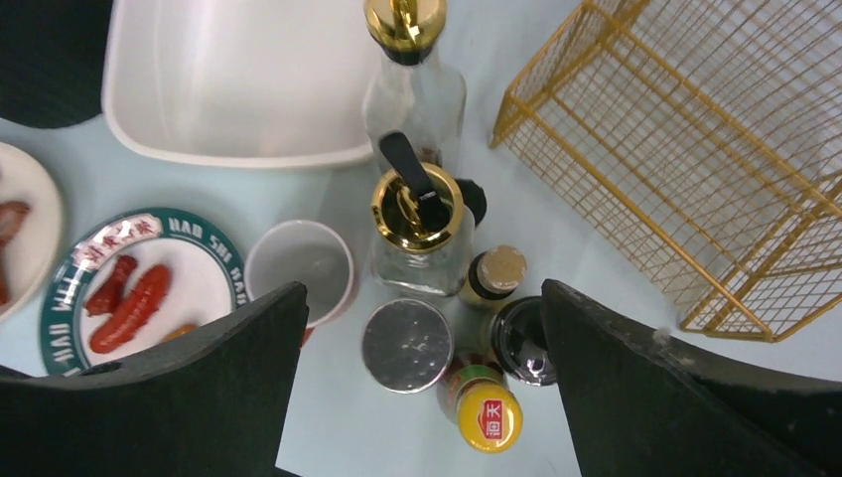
Q: In the camera image, is it false that the red sausage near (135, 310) isn't on the spice jar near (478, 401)'s right?
1) yes 2) no
A: 2) no
Q: If this image loads line by line from the top down, which of the spice jar or the red sausage appears on screen first?
1) the spice jar 2) the red sausage
A: 2) the red sausage
Q: If this image were spun half a turn, would the gripper appear right of the red sausage?
1) no 2) yes
A: 1) no
Q: Is the sign of range_to(the red sausage) minus range_to(the spice jar) positive or negative?
1) negative 2) positive
A: 2) positive
Q: Is the sign of range_to(the red sausage) minus range_to(the spice jar) negative or positive?
1) positive 2) negative
A: 1) positive
